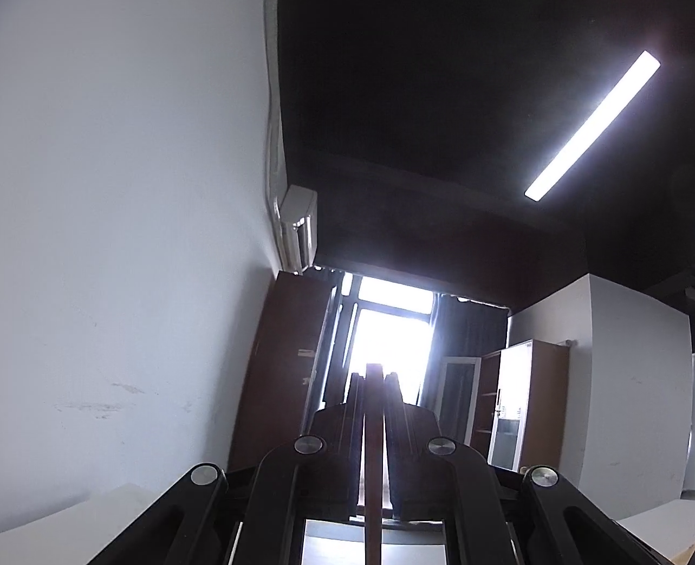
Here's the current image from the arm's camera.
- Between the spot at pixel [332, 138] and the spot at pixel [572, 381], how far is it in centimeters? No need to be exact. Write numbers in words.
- Two hundred fifty centimetres
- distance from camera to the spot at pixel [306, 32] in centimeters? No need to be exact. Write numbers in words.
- One hundred thirty-eight centimetres
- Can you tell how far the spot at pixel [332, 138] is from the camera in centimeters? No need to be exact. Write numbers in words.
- Two hundred eighteen centimetres
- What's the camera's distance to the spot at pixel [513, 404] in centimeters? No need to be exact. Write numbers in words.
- Two hundred sixteen centimetres
